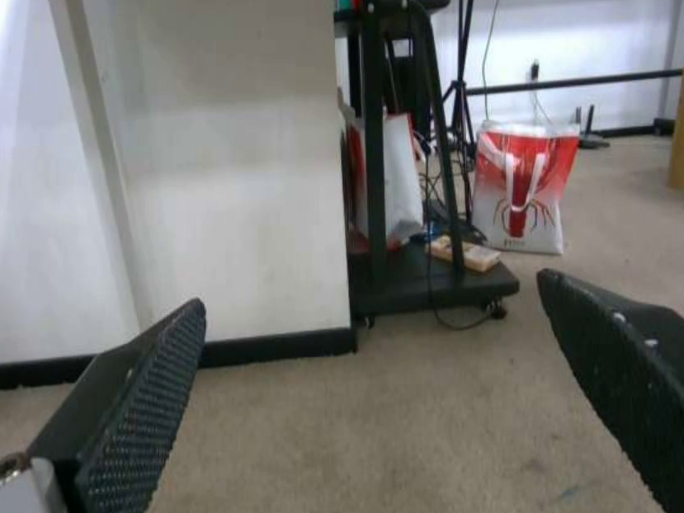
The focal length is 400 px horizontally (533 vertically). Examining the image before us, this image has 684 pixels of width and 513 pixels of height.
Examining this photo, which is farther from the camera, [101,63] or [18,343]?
[18,343]

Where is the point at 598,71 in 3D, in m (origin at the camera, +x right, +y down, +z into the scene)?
(1.852, -0.999, 2.912)

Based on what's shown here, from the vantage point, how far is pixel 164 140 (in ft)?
2.642

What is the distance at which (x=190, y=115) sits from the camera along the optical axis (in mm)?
797

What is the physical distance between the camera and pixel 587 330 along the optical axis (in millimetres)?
96

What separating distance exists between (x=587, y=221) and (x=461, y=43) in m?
1.299

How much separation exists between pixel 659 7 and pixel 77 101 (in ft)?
11.743

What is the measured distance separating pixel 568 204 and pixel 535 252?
57.7 cm

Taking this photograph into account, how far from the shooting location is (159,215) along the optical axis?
842 mm

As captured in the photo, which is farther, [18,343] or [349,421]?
[18,343]

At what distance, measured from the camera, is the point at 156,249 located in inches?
33.85

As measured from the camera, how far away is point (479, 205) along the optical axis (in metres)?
1.378

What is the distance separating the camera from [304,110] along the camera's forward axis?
0.810 m

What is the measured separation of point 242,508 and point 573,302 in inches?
24.54

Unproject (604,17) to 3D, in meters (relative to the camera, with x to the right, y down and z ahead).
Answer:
(1.831, -1.248, 2.819)

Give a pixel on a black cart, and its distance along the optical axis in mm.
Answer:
[426,283], 1024 mm

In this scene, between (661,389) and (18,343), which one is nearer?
(661,389)

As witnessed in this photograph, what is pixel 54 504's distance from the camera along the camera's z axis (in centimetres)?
7.0
